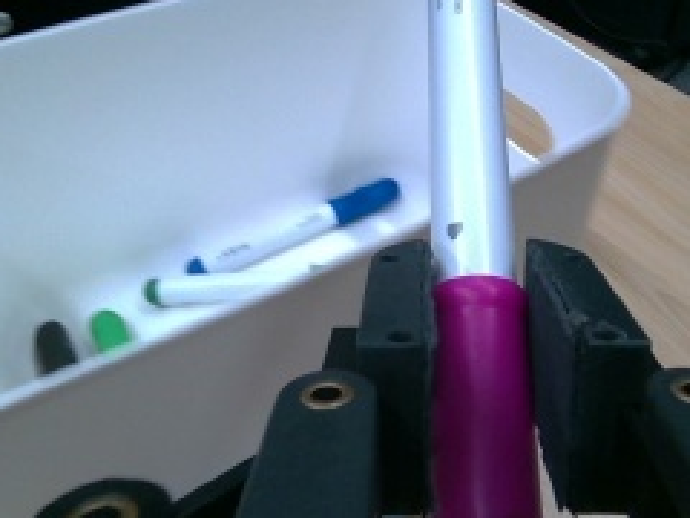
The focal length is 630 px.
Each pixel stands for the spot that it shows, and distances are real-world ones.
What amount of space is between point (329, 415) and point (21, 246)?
0.30 metres

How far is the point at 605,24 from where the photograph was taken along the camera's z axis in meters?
1.57

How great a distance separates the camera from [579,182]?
0.21m

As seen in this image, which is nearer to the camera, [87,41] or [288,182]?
[87,41]

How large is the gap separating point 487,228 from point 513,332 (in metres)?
0.02

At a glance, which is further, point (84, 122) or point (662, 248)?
point (662, 248)

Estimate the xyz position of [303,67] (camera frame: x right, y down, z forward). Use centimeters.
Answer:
(-2.1, -10.1, 33.3)

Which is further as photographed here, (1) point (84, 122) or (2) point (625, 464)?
(1) point (84, 122)

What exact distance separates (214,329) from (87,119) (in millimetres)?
180

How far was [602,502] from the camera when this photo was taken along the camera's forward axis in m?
0.07

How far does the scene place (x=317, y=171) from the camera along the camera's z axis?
0.38 m

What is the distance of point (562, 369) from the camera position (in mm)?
75

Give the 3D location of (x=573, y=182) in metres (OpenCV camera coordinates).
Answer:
(0.080, -0.027, 0.210)

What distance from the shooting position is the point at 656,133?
433 mm

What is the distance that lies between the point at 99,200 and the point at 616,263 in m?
0.28

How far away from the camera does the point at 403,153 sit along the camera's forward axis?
14.76 inches

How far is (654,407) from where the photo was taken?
63 mm

